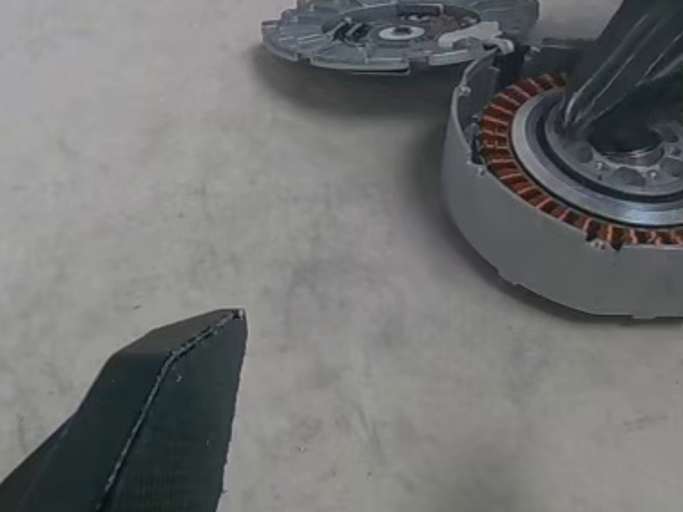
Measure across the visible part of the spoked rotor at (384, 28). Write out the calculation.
True size ≈ 7.7 cm
Edges: (261, 28), (533, 28)
Apparent size = 533 - 261 = 272 px
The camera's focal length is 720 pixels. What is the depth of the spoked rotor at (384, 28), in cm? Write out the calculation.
Distance = focal length * true size / apparent size = 720 * 7.7 / 272 = 20.4 cm
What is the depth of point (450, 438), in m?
0.137
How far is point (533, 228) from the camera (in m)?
0.147
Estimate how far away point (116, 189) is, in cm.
17.5
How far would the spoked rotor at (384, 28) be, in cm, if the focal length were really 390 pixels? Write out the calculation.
Distance = focal length * true size / apparent size = 390 * 7.7 / 272 = 11.0 cm
